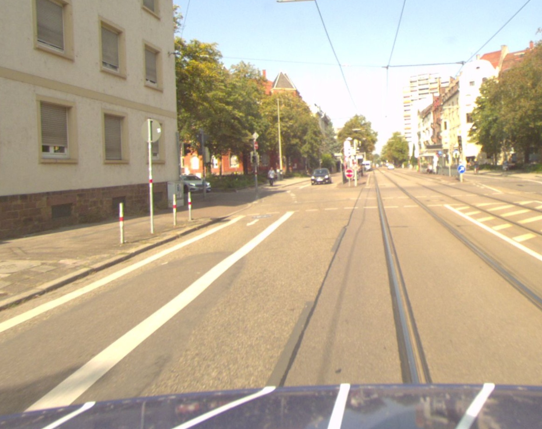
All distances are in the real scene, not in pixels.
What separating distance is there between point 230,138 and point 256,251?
3101cm

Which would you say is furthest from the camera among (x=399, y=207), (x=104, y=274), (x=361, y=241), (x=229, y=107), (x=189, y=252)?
(x=229, y=107)

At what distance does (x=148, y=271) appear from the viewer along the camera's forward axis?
8.35m

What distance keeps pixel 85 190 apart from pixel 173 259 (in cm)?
634

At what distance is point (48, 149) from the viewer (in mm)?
12842

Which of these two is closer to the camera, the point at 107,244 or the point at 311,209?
the point at 107,244

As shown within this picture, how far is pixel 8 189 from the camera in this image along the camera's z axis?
11439mm

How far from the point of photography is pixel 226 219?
634 inches

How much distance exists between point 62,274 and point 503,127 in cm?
4489

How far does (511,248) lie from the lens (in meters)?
7.35

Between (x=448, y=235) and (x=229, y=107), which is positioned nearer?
(x=448, y=235)

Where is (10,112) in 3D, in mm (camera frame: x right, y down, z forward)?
(-6108, -2536, 11393)

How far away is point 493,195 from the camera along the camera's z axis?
1742cm

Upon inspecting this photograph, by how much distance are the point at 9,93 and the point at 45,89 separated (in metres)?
1.19

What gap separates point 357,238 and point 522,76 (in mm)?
36008

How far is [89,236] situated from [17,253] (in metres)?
2.13

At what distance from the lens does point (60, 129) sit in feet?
43.4

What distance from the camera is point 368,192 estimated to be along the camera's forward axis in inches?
933

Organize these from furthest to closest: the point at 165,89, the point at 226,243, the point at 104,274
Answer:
the point at 165,89, the point at 226,243, the point at 104,274

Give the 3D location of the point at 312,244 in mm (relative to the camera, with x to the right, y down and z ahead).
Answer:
(989, 637, 9247)

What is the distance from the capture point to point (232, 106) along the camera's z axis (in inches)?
1524

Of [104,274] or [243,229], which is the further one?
[243,229]

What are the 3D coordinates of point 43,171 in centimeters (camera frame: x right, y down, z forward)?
(-581, -122, 1246)
